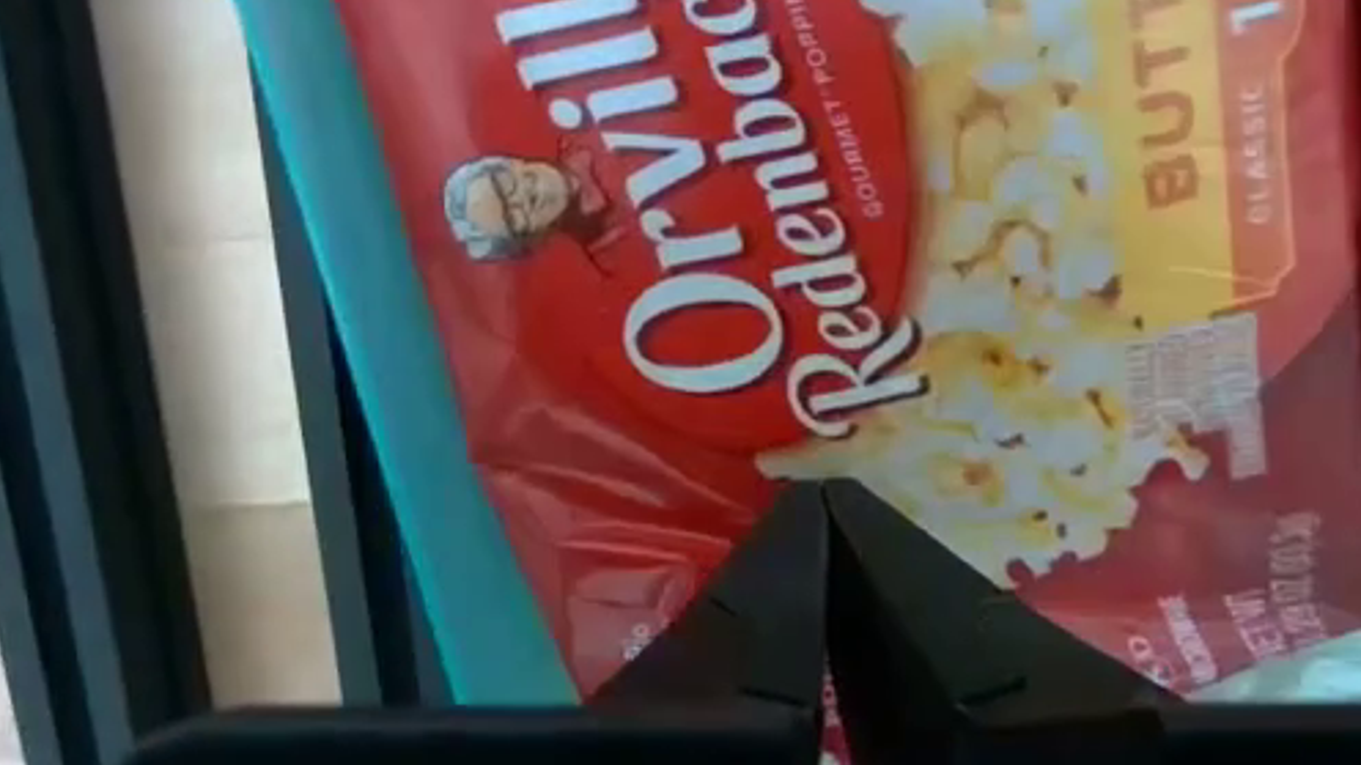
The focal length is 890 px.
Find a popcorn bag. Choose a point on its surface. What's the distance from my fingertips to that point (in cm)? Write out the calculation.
Where the fingertips would meet: at (819, 529), depth ≈ 11.0 cm
Popcorn bag: at (868, 146), depth ≈ 10.0 cm
Forward = object depth - fingertip depth = 10.0 - 11.0 = -1.0 cm
Right of the fingertips ≈ 0.5 cm
Down from the fingertips ≈ -4.5 cm
Distance = √(forward² + right² + down²) = √((-1.0)² + 0.5² + (-4.5)²) = 4.6 cm
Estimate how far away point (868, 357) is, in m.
0.104
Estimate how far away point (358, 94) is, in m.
0.096
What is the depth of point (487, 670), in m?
0.110
